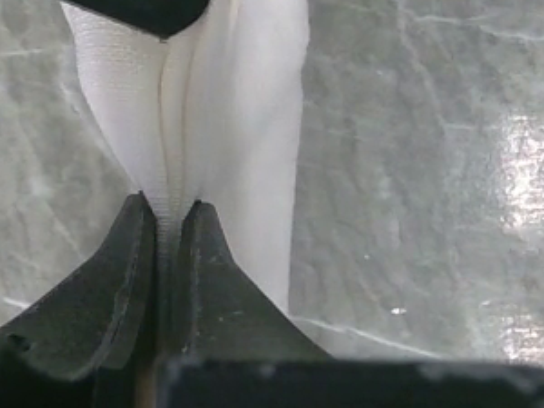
In this picture, how far from the camera is pixel (243, 15)? Answer: approximately 17cm
Which is at less depth: pixel (271, 207) or pixel (2, 122)? Answer: pixel (271, 207)
I'd like the distance from the camera to pixel (82, 136). Answer: approximately 23cm
Estimate the distance between the camera and pixel (441, 2). Answer: approximately 22cm
Camera-to-pixel (539, 113) range? Answer: approximately 22cm
What's the distance from my viewpoint to pixel (0, 2)? Answer: approximately 23cm
